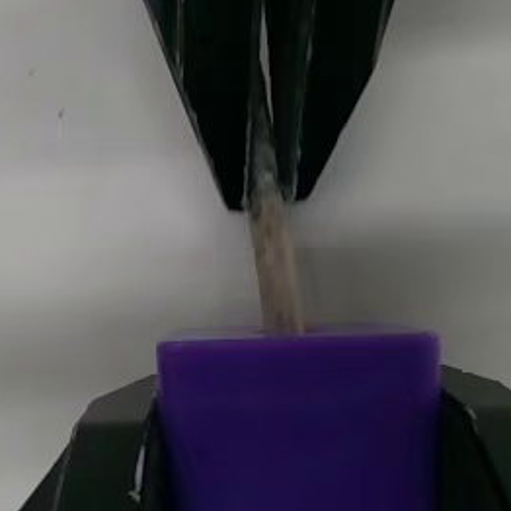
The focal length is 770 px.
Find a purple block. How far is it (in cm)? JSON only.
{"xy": [301, 437], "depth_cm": 7.8}
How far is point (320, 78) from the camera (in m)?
0.08
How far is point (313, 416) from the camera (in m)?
0.08
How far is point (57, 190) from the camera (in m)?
0.11
